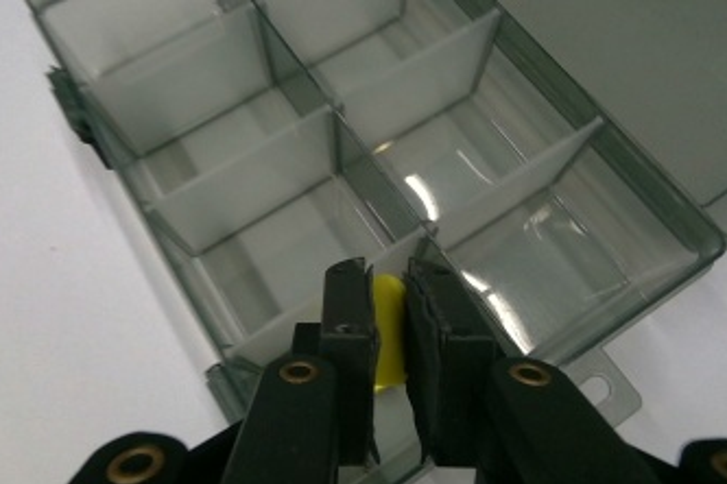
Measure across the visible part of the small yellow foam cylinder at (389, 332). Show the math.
Real size ~ 2.2 cm
Endpoints: (389, 275), (389, 386)
Size in the image = 386 - 275 = 111 px
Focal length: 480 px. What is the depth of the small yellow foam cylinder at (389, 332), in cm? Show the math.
Distance from the camera = focal length * real size / size in the image = 480 * 2.2 / 111 = 9.5 cm
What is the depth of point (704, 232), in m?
0.13
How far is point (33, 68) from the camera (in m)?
0.20
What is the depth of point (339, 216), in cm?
17.5
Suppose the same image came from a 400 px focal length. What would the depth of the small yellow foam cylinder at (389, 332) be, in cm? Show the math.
Distance from the camera = focal length * real size / size in the image = 400 * 2.2 / 111 = 7.9 cm
